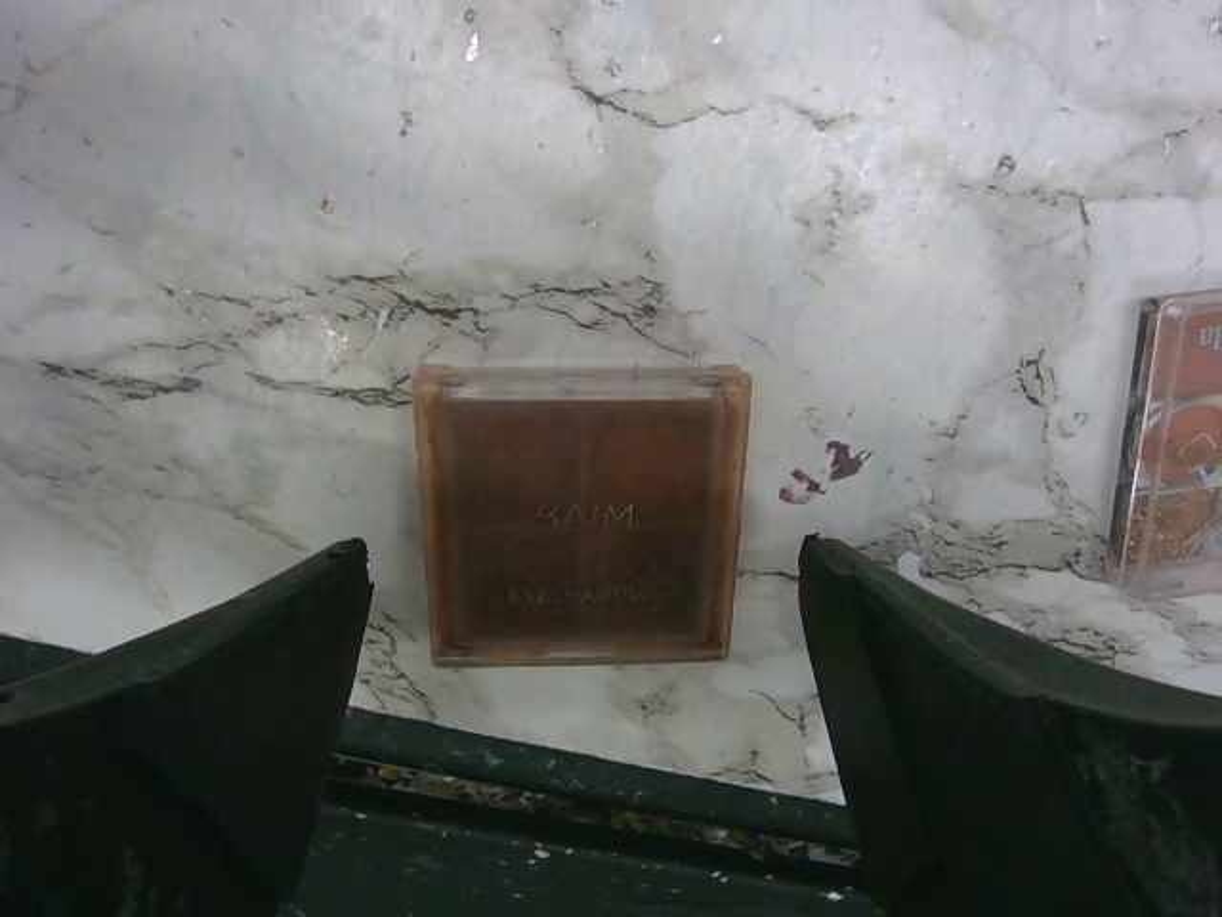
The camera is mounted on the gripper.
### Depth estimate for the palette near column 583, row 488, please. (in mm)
Approx. 156 millimetres.

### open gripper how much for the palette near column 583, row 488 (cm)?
Approx. 6.7 centimetres.

